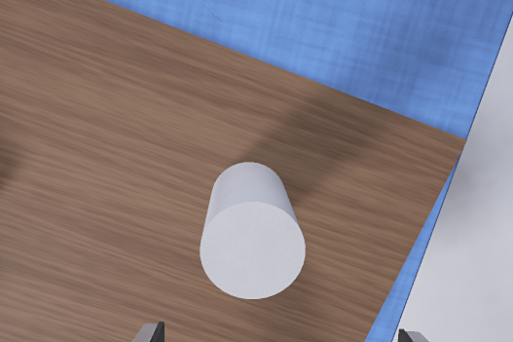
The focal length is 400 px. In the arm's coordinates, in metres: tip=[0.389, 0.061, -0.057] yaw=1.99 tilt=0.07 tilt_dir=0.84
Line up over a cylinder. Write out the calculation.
Cylinder: pixel (251, 234)
Spot straight below the gripper: (269, 270)
Gap right in the picture ≈ -0.007 m
Gap up in the picture ≈ 0.015 m
Picture right, in the arm's axes = (cos(yaw), sin(yaw)) = (cos(1.99), sin(1.99)) = (-0.407, 0.913)
Picture up, in the arm's axes = (-sin(yaw), cos(yaw)) = (-0.913, -0.407)
Move = gap right × picture right + gap up × picture up = -0.007 × (-0.407, 0.913) + 0.015 × (-0.913, -0.407) = (-0.011, -0.012) m
Target = tip + move = (0.389, 0.061) + (-0.011, -0.012) = (0.378, 0.049) m
Length of the move = √((-0.011)² + (-0.012)²) = 0.016 m
Already lined up (within 0.02 m)? 0.016 < 0.02, so yes
